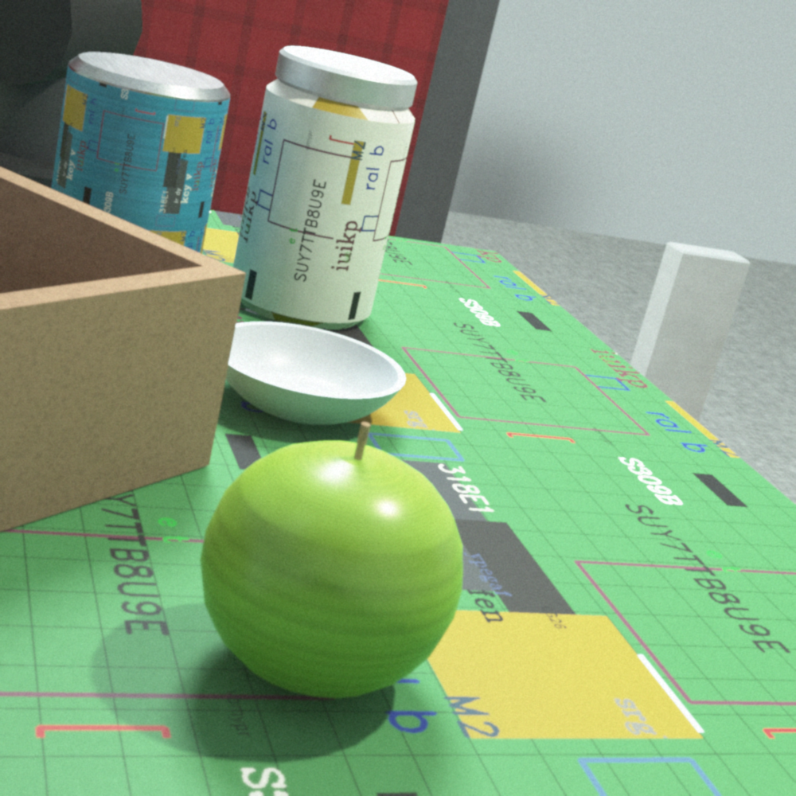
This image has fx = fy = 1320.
Input: Give the range difference of the spot at pixel <243, 90> relative to the jar near <323, 187>.
Output: 422 mm
Input: depth from camera for the bowl near <310, 371>
Output: 590 mm
Input: Work out how far the spot at pixel <278, 413> is from the camera's viewpoint.
Output: 536 mm
Input: Tell me the distance from the camera to the spot at pixel <66, 608>.
Output: 380 mm
Input: From the camera, how far is the spot at pixel <547, 600>?
Output: 451 mm
Input: the spot at pixel <256, 242> or the spot at pixel <422, 595> nearer to camera
Output: the spot at pixel <422, 595>
